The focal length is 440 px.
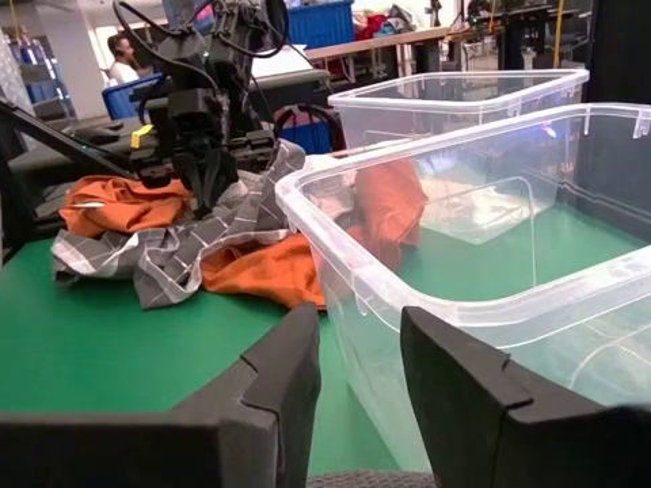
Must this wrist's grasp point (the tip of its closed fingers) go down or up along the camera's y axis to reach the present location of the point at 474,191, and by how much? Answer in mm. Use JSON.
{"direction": "up", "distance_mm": 56}

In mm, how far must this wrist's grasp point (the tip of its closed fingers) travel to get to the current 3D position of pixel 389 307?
31

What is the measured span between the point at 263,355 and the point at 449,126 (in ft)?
1.277

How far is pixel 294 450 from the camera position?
69mm

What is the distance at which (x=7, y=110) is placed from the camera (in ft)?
2.002

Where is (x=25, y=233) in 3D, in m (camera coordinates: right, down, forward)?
(-0.482, -0.016, 0.684)

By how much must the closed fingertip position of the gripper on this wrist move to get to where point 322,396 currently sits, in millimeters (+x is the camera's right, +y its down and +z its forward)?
(-10, 86, 192)

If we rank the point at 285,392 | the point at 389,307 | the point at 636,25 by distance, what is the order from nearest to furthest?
1. the point at 285,392
2. the point at 389,307
3. the point at 636,25

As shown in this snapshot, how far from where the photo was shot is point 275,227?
0.484 metres

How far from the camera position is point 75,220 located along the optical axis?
533 mm

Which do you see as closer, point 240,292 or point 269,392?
point 269,392

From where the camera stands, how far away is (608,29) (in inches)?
65.87

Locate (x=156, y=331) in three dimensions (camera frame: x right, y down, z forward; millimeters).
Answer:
(-156, 81, 399)

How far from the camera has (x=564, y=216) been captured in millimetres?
356

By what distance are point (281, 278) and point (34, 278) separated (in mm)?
365

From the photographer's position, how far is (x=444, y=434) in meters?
0.078

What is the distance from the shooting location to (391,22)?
2586mm

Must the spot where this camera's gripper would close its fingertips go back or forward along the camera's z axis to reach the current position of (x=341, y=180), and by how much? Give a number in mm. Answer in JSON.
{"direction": "forward", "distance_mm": 157}

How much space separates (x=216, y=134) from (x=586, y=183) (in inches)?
15.91

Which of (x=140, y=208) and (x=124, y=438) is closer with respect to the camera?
(x=124, y=438)

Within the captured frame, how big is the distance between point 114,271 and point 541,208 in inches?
16.49

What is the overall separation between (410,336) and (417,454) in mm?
156

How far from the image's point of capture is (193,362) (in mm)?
350

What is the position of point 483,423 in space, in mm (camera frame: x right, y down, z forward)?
(23, 26, 64)

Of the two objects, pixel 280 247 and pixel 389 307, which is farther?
pixel 280 247

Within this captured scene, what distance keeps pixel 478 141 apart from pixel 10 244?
2.344 ft

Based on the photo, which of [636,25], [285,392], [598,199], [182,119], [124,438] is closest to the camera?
[124,438]
